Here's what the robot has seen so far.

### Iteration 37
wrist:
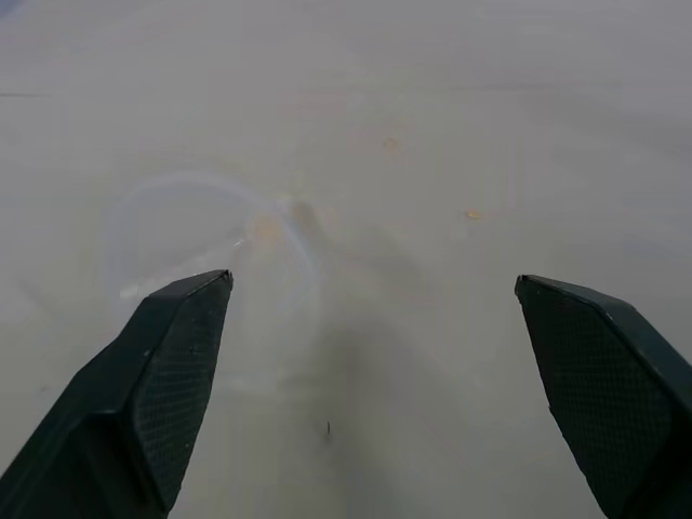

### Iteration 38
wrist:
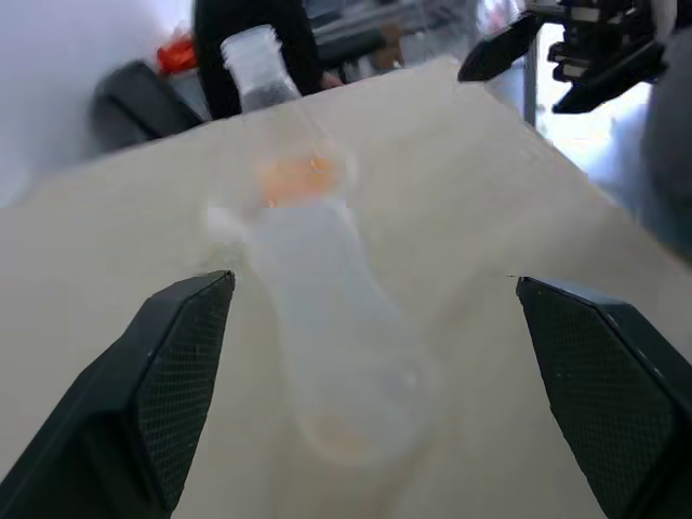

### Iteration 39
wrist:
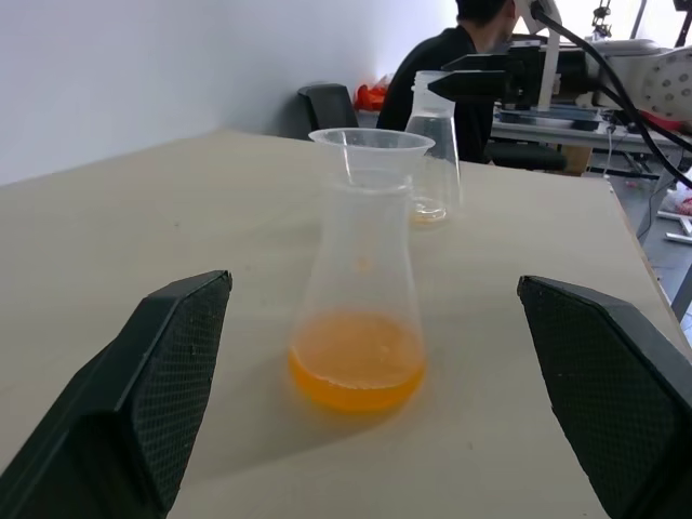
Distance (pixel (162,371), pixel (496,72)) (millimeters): 361
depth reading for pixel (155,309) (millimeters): 72
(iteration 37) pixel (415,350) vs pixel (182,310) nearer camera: pixel (182,310)
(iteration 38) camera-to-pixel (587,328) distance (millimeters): 74
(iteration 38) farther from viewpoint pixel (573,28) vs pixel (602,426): pixel (573,28)
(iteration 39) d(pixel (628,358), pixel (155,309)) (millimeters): 77
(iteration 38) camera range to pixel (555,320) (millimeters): 85
